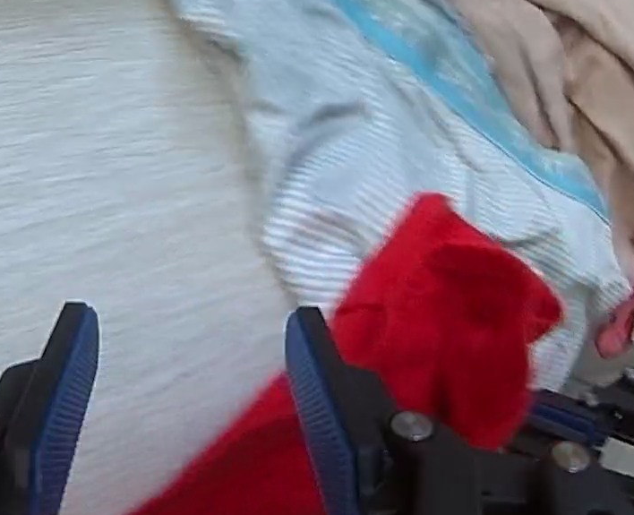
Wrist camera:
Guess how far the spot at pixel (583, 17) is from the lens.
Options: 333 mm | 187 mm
333 mm
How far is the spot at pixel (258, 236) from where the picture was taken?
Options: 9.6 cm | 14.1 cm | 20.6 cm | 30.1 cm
20.6 cm
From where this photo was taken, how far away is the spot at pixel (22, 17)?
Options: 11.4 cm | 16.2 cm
16.2 cm
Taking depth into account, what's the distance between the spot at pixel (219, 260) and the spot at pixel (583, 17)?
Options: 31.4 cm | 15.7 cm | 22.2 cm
31.4 cm
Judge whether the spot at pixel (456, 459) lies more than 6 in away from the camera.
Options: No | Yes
No
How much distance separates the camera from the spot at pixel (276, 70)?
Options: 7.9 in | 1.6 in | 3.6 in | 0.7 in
7.9 in
